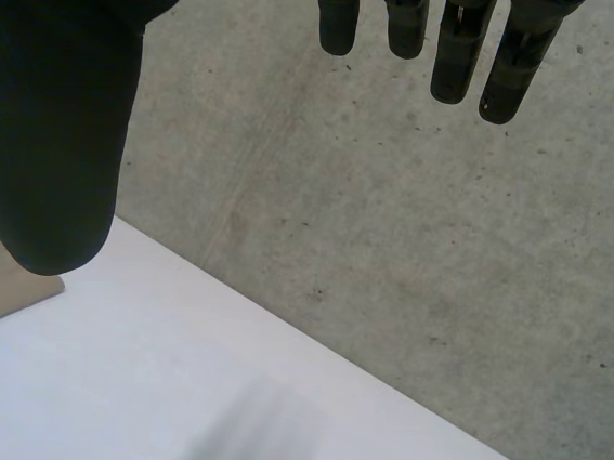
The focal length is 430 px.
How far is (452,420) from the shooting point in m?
0.70

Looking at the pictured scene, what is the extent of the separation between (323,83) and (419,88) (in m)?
0.15

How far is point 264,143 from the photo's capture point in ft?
2.37

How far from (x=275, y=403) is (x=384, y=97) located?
0.47m

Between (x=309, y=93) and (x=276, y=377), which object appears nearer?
(x=276, y=377)

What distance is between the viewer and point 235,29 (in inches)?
27.85

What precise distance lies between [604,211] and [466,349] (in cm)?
29.4

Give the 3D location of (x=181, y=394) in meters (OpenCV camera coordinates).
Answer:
(-0.134, 0.175, 0.462)

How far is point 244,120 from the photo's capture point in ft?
2.38

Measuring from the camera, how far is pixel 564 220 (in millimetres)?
625

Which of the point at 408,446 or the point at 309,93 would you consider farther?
the point at 309,93

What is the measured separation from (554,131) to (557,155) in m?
0.04

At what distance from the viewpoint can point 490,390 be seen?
2.237 ft

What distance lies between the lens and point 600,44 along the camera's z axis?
0.59 meters

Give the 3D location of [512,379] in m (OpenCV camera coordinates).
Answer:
(0.327, 0.237, 0.671)

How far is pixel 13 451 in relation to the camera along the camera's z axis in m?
0.33

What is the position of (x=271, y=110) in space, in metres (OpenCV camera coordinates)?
(-0.059, -0.200, 0.711)

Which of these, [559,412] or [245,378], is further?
[559,412]

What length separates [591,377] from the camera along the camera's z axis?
0.64 metres

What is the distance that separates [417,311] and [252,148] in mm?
385

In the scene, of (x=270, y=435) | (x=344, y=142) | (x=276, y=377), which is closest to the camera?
(x=270, y=435)

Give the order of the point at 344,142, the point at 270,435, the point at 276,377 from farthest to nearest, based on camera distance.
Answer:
the point at 344,142, the point at 276,377, the point at 270,435

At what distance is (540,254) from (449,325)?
0.581 feet
